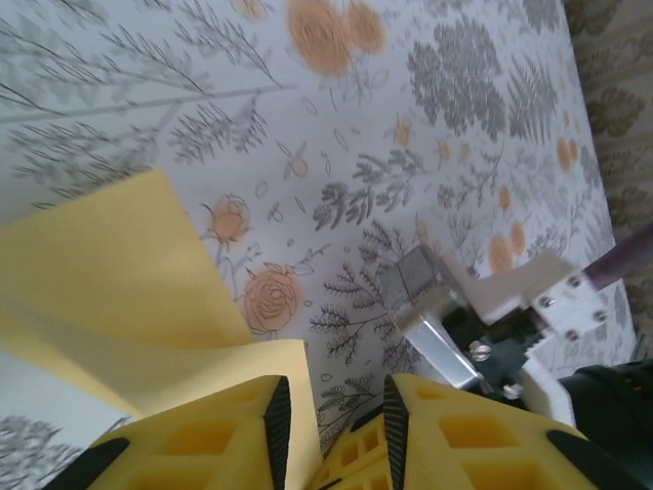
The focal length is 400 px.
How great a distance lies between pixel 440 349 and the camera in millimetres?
121

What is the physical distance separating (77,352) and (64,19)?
110mm

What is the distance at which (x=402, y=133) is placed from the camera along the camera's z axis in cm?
25.2

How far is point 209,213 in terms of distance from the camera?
161 millimetres

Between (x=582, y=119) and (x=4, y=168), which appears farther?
(x=582, y=119)

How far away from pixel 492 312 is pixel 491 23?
34.6 centimetres

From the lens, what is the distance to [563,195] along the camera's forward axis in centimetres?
43.9

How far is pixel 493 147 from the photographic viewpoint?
0.34 metres

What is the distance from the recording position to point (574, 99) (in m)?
0.51

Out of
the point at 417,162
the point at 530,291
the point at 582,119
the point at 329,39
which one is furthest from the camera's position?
the point at 582,119

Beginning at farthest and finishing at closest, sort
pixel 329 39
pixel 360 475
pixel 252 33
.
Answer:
pixel 329 39, pixel 252 33, pixel 360 475

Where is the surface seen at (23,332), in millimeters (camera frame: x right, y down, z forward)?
(-89, 26, 116)

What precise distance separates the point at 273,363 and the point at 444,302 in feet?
0.28

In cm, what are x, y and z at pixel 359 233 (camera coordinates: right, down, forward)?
(1.8, -0.6, 21.7)

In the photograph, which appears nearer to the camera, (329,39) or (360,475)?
(360,475)

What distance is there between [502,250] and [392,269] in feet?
0.69

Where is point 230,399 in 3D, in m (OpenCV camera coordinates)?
(-0.019, 0.030, 0.078)

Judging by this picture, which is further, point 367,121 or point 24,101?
point 367,121

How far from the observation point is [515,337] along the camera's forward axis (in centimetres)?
11.6

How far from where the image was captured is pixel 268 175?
0.18 meters

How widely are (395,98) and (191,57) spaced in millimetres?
134

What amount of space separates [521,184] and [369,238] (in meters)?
0.22

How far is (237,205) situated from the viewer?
0.556ft
